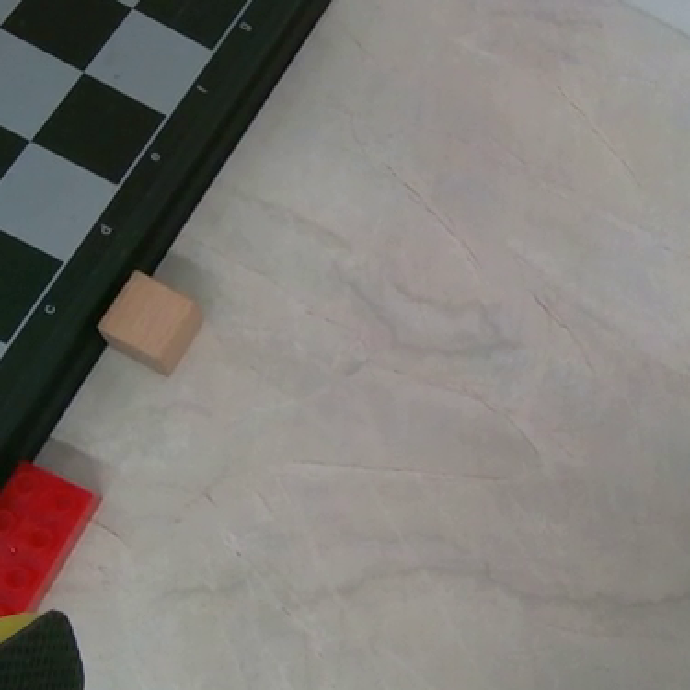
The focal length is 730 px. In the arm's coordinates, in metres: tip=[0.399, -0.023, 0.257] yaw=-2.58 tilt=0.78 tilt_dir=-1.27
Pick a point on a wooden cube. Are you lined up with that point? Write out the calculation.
Wooden cube: pixel (149, 322)
Where the gripper would land, going straight down: (297, 616)
Error right in the image ≈ -0.069 m
Error up in the image ≈ 0.118 m
Image right, in the arm's axes = (cos(yaw), sin(yaw)) = (cos(-2.58), sin(-2.58)) = (-0.846, -0.533)
Image up, in the arm's axes = (-sin(yaw), cos(yaw)) = (0.533, -0.846)
Move = error right · image right + error up · image up = -0.069 · (-0.846, -0.533) + 0.118 · (0.533, -0.846) = (0.121, -0.063) m
Target = tip + move = (0.399, -0.023) + (0.121, -0.063) = (0.520, -0.086) m
Length of the move = √(0.121² + (-0.063)²) = 0.136 m
Lined up (within 0.02 m)? 0.136 ≥ 0.02, so no
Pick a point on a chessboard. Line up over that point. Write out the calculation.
Chessboard: pixel (56, 92)
Where the gripper would land, going straight down: (297, 616)
Error right in the image ≈ -0.116 m
Error up in the image ≈ 0.214 m
Image right, in the arm's axes = (cos(yaw), sin(yaw)) = (cos(-2.58), sin(-2.58)) = (-0.846, -0.533)
Image up, in the arm's axes = (-sin(yaw), cos(yaw)) = (0.533, -0.846)
Move = error right · image right + error up · image up = -0.116 · (-0.846, -0.533) + 0.214 · (0.533, -0.846) = (0.212, -0.119) m
Target = tip + move = (0.399, -0.023) + (0.212, -0.119) = (0.611, -0.142) m
Length of the move = √(0.212² + (-0.119)²) = 0.243 m
Already lined up (within 0.02 m)? 0.243 ≥ 0.02, so no
